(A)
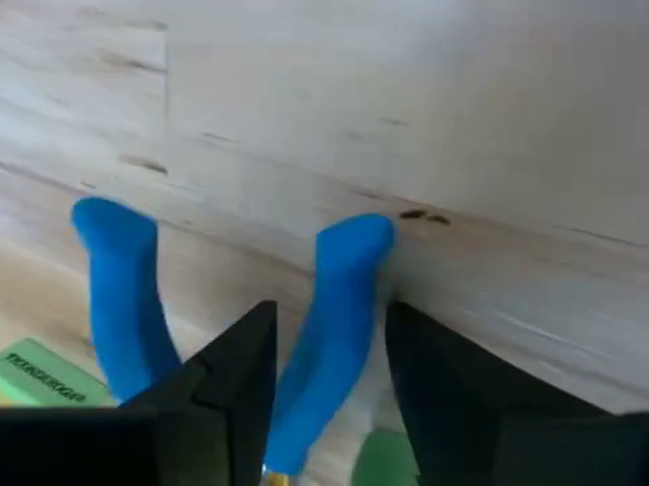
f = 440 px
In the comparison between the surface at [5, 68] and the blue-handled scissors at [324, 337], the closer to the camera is the blue-handled scissors at [324, 337].
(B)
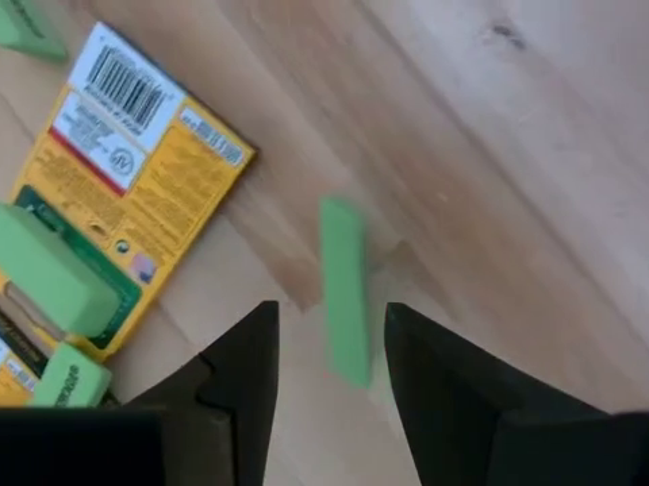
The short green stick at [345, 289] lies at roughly 142 mm from the camera.
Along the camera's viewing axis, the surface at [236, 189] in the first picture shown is 107 mm out.
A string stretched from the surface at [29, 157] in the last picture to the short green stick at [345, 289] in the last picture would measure 126 mm.
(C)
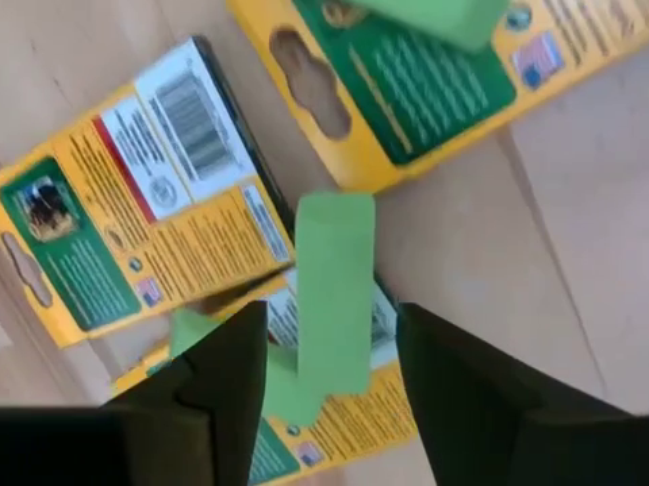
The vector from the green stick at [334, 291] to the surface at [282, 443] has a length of 74 mm.
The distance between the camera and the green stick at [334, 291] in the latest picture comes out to 120 mm.
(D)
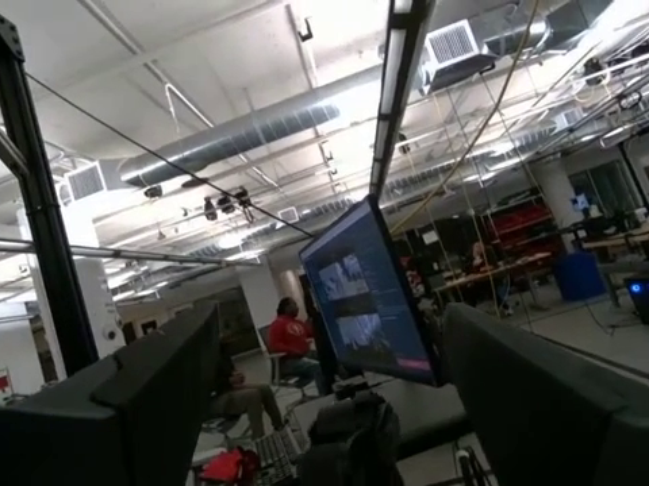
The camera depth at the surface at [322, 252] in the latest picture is 1293 mm.
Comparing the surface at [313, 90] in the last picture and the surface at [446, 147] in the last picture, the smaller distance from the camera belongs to the surface at [313, 90] in the last picture.
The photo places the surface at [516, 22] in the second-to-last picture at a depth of 103 mm.
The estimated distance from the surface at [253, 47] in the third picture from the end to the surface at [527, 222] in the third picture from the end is 101 mm.
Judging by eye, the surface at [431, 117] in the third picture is 114 mm from the camera.
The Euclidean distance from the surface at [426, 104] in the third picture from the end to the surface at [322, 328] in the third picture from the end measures 80 mm.
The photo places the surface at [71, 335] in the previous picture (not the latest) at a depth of 168 mm.
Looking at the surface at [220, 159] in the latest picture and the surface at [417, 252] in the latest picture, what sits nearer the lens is the surface at [220, 159] in the latest picture.
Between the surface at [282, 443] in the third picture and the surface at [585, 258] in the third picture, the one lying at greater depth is the surface at [282, 443] in the third picture.
